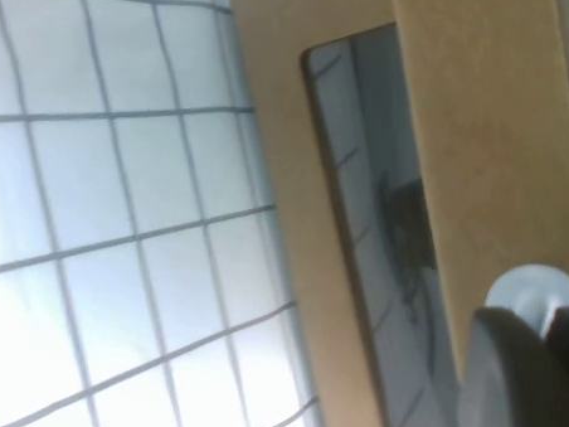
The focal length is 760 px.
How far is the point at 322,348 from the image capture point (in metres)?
0.36

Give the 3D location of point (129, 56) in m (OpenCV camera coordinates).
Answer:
(-0.064, -0.065, 0.311)

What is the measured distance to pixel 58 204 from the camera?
26.8 centimetres

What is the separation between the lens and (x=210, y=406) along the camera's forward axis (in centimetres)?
31.2

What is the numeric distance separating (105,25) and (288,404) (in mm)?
188

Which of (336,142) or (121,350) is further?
(336,142)

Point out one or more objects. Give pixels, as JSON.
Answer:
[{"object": "window", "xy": [377, 222]}]

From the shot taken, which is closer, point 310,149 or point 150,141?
point 150,141

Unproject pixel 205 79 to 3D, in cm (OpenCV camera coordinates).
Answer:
(-3.6, -6.2, 35.0)

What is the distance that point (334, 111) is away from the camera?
341 millimetres

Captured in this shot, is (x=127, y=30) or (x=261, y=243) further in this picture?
(x=261, y=243)

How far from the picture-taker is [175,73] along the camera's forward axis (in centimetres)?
33.3

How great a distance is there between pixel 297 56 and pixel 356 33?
30mm

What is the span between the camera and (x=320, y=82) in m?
0.34

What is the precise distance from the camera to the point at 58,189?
26.9cm

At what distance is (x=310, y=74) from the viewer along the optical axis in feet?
1.13

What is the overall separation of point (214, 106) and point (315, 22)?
0.194ft

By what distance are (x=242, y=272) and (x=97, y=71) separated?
0.11 meters
